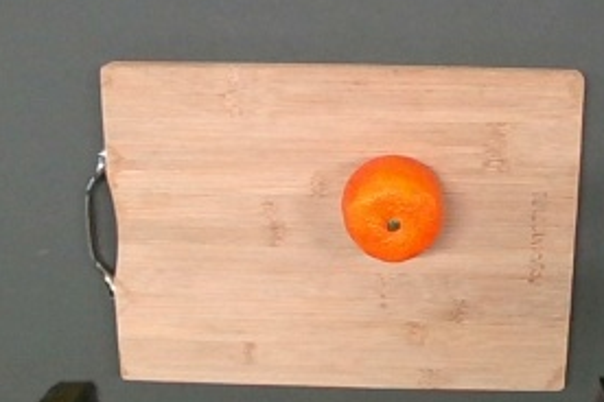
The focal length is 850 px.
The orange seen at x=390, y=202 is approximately 6 cm in width.
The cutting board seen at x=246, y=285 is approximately 32 cm in width.
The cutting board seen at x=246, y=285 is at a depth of 61 cm.
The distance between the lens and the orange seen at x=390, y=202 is 53 cm.
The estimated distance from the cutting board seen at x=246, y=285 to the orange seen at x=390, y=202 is 15 cm.
